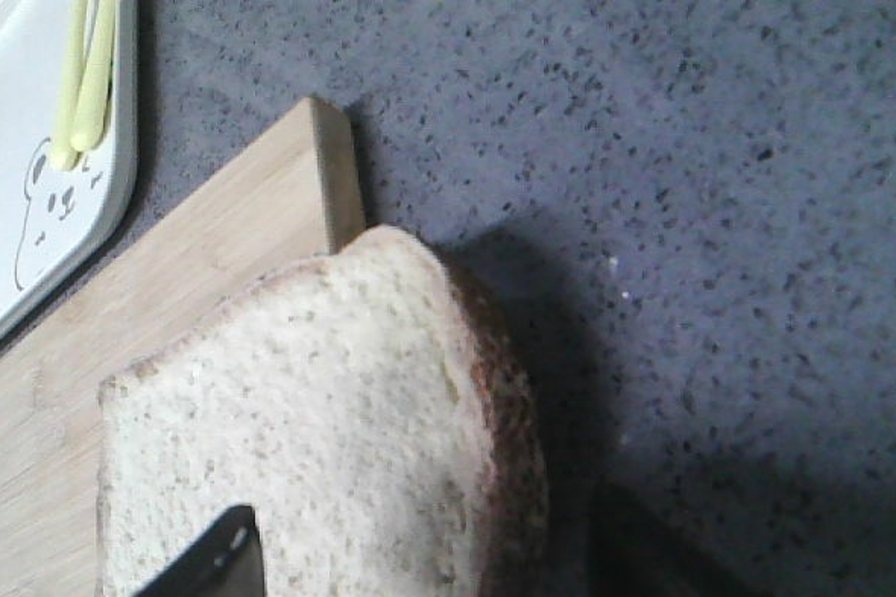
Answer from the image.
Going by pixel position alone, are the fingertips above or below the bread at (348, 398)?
below

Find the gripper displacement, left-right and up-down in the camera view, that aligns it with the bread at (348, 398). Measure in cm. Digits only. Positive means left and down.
1.8, -0.6

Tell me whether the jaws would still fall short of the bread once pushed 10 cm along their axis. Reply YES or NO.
NO

